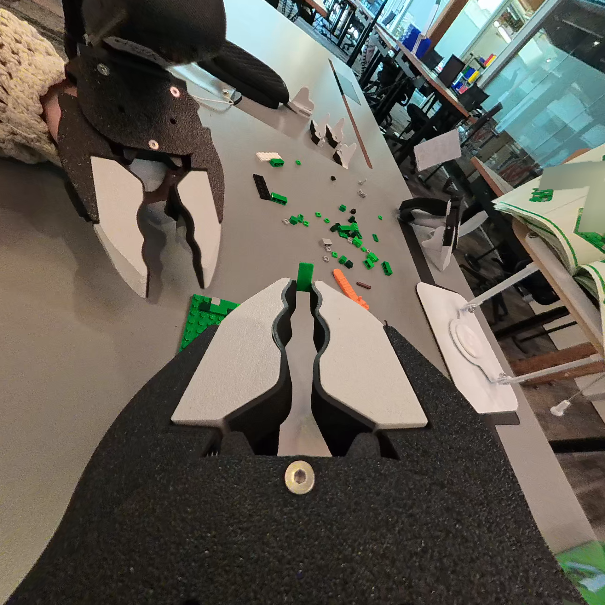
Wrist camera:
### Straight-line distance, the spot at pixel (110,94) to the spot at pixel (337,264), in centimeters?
28.7

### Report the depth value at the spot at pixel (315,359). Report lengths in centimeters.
8.1

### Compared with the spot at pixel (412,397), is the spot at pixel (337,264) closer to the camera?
no

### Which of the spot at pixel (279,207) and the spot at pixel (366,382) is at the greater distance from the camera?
spot at pixel (279,207)

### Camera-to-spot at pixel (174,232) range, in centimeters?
26.2

